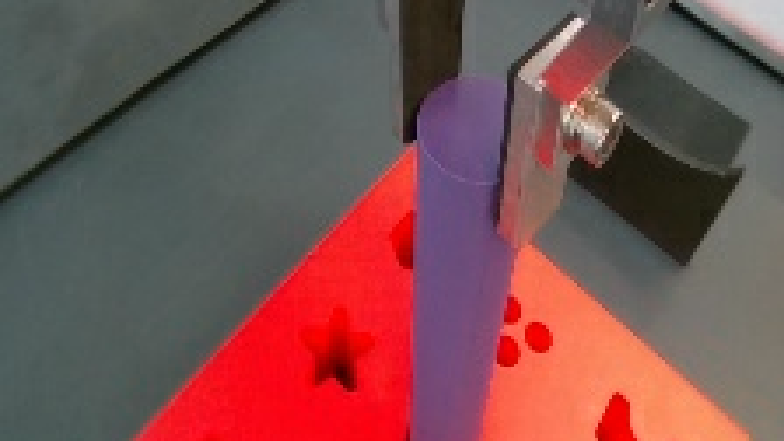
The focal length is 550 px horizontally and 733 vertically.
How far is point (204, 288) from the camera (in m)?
0.336
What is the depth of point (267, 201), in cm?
37.2
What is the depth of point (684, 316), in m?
0.375
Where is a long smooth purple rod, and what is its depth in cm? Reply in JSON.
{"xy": [463, 264], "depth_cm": 15.6}
